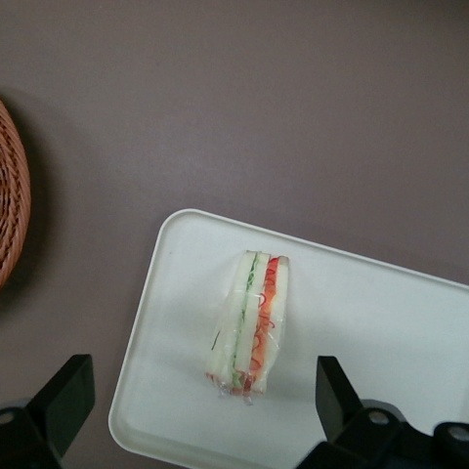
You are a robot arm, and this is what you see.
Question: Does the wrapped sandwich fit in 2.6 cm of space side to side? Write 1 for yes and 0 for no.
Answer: 0

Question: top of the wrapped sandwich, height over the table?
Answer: 10.2 cm.

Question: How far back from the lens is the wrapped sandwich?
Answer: 33.2 cm.

